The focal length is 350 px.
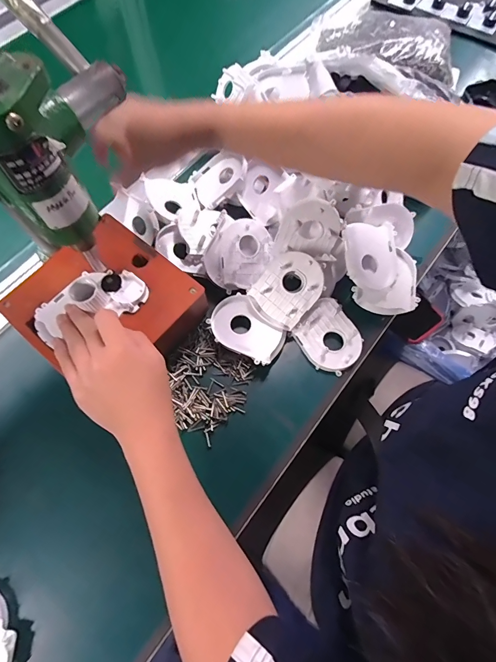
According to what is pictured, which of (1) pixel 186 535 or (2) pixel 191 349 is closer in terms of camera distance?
(1) pixel 186 535

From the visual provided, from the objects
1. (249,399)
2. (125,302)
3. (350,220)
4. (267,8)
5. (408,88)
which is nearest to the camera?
(125,302)

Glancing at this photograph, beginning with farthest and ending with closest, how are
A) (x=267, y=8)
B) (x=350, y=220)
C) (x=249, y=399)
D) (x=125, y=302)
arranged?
(x=267, y=8)
(x=350, y=220)
(x=249, y=399)
(x=125, y=302)

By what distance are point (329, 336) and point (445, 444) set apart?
186 millimetres

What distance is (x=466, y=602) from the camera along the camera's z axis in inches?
7.19

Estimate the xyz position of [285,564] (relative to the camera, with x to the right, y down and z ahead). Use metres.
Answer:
(0.051, 0.312, 0.471)

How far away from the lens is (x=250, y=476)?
1.171ft

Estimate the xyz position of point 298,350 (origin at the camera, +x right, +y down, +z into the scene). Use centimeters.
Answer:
(5.7, 2.2, 40.5)

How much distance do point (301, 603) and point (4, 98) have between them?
58.4 cm

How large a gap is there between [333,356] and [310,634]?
35.1 centimetres

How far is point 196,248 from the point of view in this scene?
1.367 feet

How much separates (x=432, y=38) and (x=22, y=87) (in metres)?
0.593

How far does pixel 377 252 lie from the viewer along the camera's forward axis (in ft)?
1.368

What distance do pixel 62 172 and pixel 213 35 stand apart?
810 mm

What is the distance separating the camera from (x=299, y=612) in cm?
45.5

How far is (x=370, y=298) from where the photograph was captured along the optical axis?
405mm

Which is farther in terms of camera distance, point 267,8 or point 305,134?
point 267,8

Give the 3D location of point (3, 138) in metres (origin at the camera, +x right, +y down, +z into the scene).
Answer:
(-0.125, -0.098, 0.181)

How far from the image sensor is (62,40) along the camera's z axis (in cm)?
23.4

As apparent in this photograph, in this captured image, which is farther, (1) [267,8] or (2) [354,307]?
(1) [267,8]

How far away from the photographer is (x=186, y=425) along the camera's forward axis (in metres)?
0.374

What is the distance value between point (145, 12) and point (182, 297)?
2.609ft

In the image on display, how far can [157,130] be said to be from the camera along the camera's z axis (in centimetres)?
30.8
